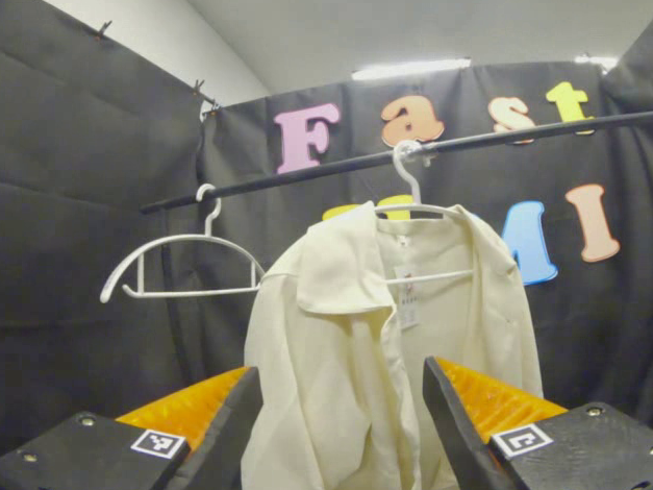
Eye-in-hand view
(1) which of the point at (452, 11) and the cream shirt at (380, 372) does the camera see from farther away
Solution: point at (452, 11)
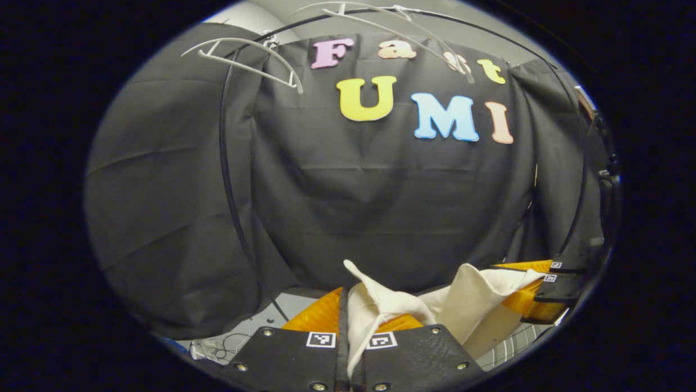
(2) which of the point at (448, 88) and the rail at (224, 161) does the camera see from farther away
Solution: point at (448, 88)
